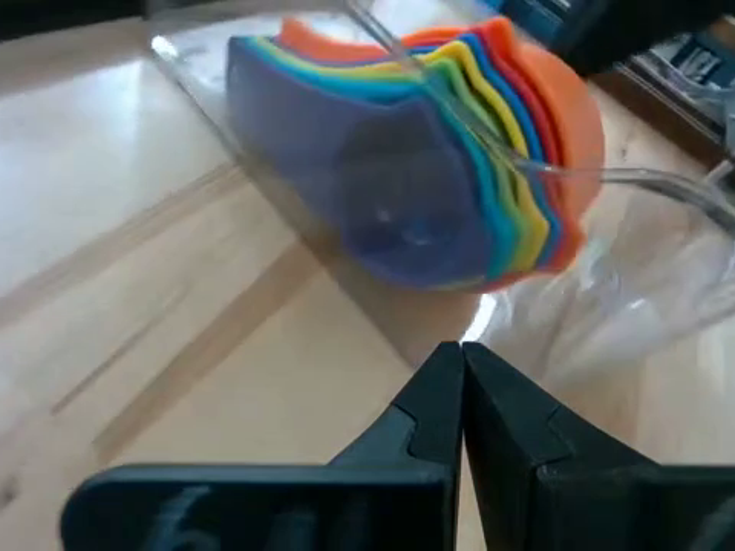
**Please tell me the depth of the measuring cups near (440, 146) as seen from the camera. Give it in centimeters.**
Roughly 13.9 centimeters from the viewpoint.

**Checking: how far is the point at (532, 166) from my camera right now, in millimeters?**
Maybe 134 millimeters.

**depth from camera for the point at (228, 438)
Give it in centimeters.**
13.5 centimeters.

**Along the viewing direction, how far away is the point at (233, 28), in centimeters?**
Roughly 25.4 centimeters from the viewpoint.

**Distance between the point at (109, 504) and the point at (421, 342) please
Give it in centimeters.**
Somewhere around 14.5 centimeters.

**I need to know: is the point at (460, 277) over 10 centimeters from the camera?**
Yes.

